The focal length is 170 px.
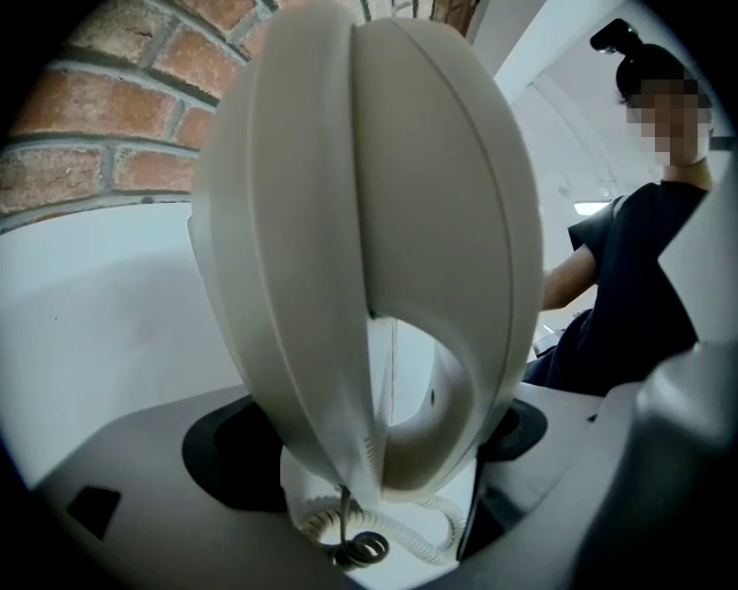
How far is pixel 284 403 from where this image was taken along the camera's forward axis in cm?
5.2

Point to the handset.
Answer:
(369, 264)

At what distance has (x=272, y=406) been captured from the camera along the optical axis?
0.176 feet
